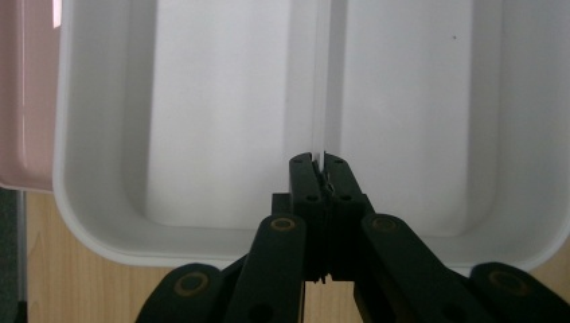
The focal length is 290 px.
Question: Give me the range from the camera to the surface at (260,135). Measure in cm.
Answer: 19.9

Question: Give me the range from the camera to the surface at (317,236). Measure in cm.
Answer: 8.1

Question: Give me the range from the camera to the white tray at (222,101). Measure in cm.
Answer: 20.0

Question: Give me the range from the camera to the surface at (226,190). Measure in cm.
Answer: 19.9

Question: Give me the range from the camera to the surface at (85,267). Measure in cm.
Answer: 34.1

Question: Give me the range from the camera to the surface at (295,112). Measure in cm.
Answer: 19.8

